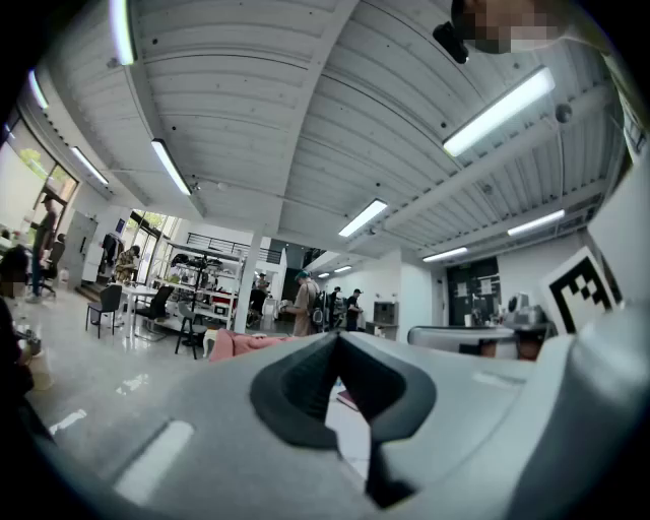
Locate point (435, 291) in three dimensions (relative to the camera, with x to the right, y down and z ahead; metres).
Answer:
(3.509, 1.157, 4.652)

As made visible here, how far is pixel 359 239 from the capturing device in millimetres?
4058

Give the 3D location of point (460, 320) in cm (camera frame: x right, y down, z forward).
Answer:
(441.3, 215.3, 419.6)

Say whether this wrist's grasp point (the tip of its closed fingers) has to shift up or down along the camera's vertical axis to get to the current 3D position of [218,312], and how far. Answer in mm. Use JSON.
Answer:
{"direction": "down", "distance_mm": 1020}

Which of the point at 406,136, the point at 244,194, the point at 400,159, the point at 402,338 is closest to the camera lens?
the point at 406,136

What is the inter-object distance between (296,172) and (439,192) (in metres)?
2.22

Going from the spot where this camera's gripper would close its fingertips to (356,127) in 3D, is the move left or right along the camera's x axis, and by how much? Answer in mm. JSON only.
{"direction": "right", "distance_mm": 256}

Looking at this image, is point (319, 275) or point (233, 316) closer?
point (233, 316)

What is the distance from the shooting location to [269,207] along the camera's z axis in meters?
3.03

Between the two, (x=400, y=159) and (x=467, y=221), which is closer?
(x=400, y=159)

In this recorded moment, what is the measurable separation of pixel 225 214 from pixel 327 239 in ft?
9.33

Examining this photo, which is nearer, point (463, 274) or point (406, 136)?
point (406, 136)

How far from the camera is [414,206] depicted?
8.085 ft

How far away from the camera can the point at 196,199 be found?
8.496 feet

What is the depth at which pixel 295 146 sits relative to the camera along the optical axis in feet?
4.89

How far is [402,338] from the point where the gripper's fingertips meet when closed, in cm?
450.9

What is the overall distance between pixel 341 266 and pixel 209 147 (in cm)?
518.0

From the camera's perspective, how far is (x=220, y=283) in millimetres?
2914

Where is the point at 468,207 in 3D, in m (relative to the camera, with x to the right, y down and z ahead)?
(2.610, -0.979, 2.304)

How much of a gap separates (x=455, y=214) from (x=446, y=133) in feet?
6.31

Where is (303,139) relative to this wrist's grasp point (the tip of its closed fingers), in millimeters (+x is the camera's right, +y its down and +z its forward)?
(-369, -1497, 1462)

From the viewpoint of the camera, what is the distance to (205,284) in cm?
249.2

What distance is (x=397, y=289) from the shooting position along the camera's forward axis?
4.09 m

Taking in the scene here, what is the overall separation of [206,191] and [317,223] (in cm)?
254.8

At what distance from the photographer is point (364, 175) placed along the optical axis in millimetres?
2064

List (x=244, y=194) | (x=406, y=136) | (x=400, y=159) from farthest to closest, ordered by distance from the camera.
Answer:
(x=244, y=194), (x=400, y=159), (x=406, y=136)

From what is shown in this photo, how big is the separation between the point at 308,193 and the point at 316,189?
18.7 cm
